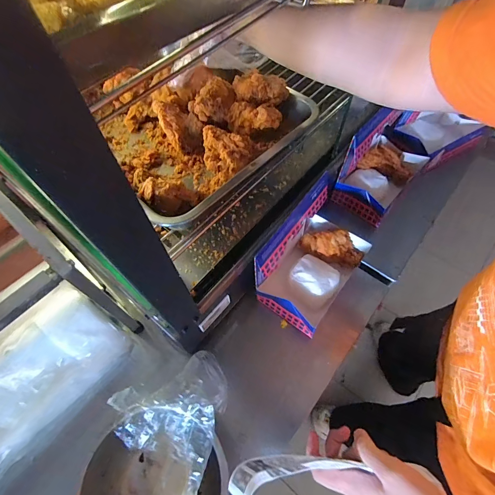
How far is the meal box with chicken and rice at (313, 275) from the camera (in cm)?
47.7
